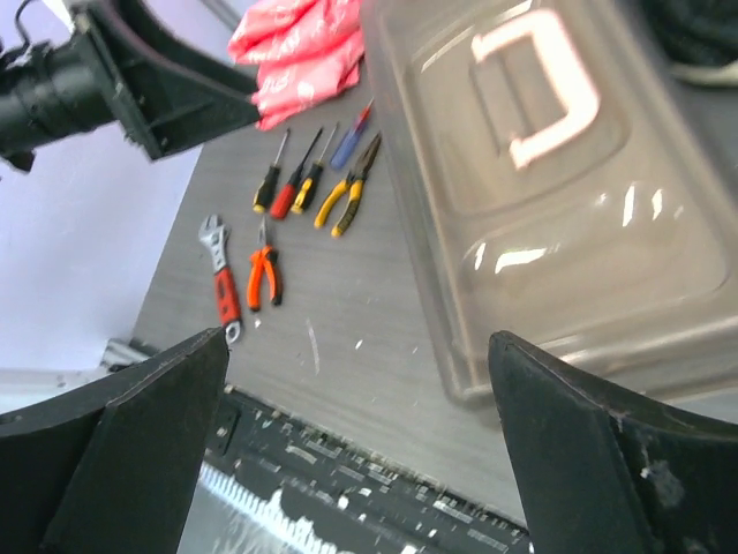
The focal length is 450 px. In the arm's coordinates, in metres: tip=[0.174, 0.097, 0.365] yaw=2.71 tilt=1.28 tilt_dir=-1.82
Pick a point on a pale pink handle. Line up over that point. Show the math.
Pale pink handle: at (539, 25)
Going straight down, the gripper lands at: (553, 411)
Offset right in the picture ≈ 0.063 m (as if seen from straight overhead; perspective puts the point's pixel left of the landing spot)
Offset up in the picture ≈ 0.247 m
Picture right, in the arm's axes = (cos(yaw), sin(yaw)) = (cos(2.71), sin(2.71)) = (-0.908, 0.418)
Picture up, in the arm's axes = (-sin(yaw), cos(yaw)) = (-0.418, -0.908)
Move = offset right × picture right + offset up × picture up = 0.063 × (-0.908, 0.418) + 0.247 × (-0.418, -0.908) = (-0.160, -0.198) m
Target = tip + move = (0.174, 0.097) + (-0.160, -0.198) = (0.014, -0.101) m
Distance to move = √((-0.160)² + (-0.198)²) = 0.255 m
Already lined up (within 0.02 m)? 0.255 ≥ 0.02, so no
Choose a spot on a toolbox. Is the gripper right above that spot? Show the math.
Toolbox: at (567, 208)
Going straight down, the gripper lands at: (553, 411)
Offset right in the picture ≈ 0.060 m
Offset up in the picture ≈ 0.102 m
Picture right, in the arm's axes = (cos(yaw), sin(yaw)) = (cos(2.71), sin(2.71)) = (-0.908, 0.418)
Picture up, in the arm's axes = (-sin(yaw), cos(yaw)) = (-0.418, -0.908)
Move = offset right × picture right + offset up × picture up = 0.060 × (-0.908, 0.418) + 0.102 × (-0.418, -0.908) = (-0.097, -0.068) m
Target = tip + move = (0.174, 0.097) + (-0.097, -0.068) = (0.077, 0.029) m
Distance to move = √((-0.097)² + (-0.068)²) = 0.118 m
Lined up (within 0.02 m)? 0.118 ≥ 0.02, so no
